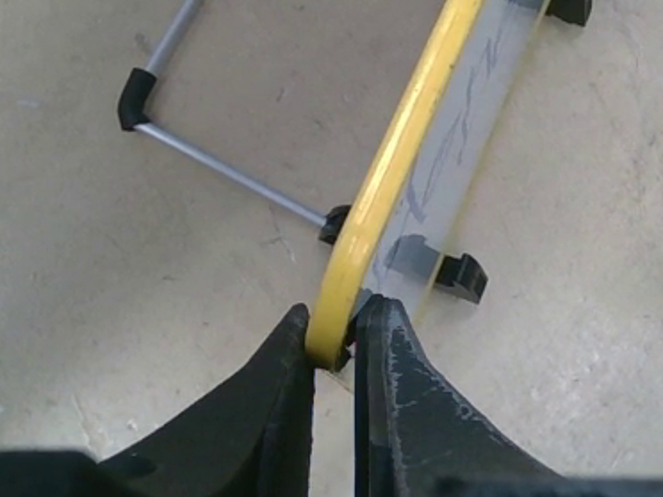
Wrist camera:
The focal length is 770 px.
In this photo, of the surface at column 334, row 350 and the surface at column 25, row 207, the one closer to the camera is the surface at column 334, row 350.
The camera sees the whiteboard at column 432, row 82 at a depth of 118 mm.
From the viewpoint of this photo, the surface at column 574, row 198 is 357 mm away.
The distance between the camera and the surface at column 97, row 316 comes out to 316 mm.
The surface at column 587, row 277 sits 354 mm from the camera.
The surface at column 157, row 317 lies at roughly 320 mm from the camera.
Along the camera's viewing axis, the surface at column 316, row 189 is 337 mm out.
